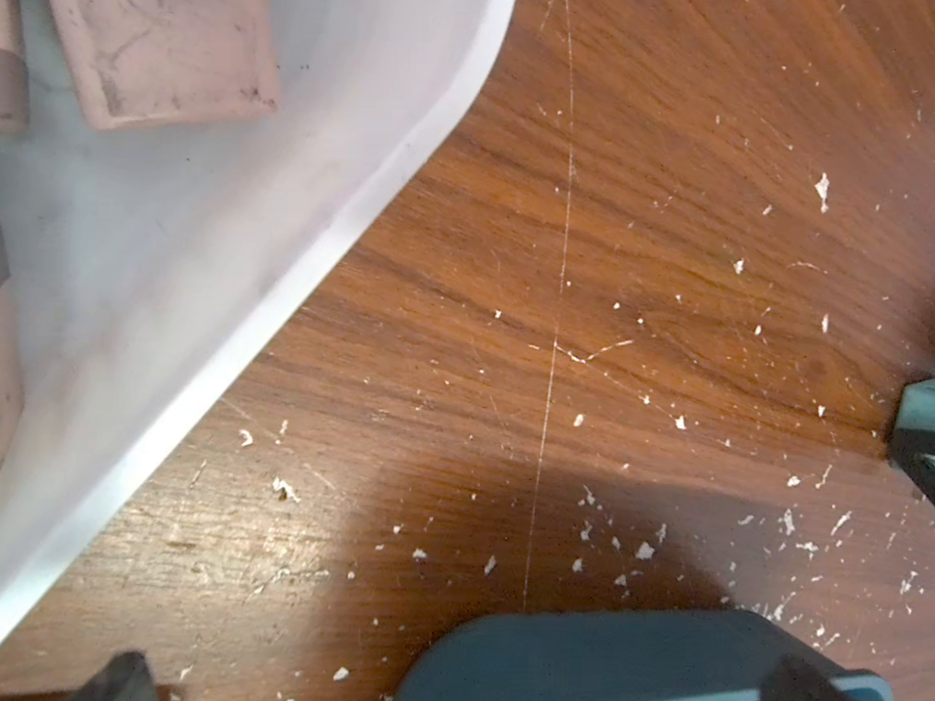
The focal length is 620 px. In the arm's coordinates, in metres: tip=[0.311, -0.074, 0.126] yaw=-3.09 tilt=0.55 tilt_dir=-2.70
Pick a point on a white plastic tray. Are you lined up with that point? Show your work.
White plastic tray: pixel (177, 233)
Going straight down, the gripper lands at: (276, 397)
Offset right in the image ~ -0.023 m
Offset up in the image ~ 0.048 m
Image right, in the arm's axes = (cos(yaw), sin(yaw)) = (cos(-3.09), sin(-3.09)) = (-0.999, -0.052)
Image up, in the arm's axes = (-sin(yaw), cos(yaw)) = (0.052, -0.999)
Move = offset right * image right + offset up * image up = -0.023 * (-0.999, -0.052) + 0.048 * (0.052, -0.999) = (0.025, -0.047) m
Goal = tip + move = (0.311, -0.074) + (0.025, -0.047) = (0.336, -0.121) m
Length of the move = sqrt(0.025**2 + (-0.047)**2) = 0.053 m
Lined up (within 0.02 m)? 0.053 >= 0.02, so no
